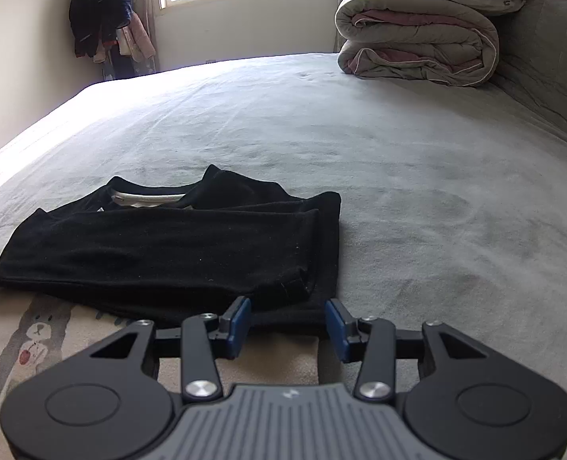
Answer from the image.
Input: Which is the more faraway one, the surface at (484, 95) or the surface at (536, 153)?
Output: surface at (484, 95)
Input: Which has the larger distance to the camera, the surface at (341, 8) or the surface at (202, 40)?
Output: surface at (202, 40)
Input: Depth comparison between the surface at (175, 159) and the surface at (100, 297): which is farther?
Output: surface at (175, 159)
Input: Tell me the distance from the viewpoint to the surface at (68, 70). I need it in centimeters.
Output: 164.9
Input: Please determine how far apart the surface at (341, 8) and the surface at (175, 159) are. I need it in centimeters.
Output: 64.1
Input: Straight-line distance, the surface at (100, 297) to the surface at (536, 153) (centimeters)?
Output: 61.5
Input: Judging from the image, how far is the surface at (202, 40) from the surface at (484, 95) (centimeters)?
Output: 221.2
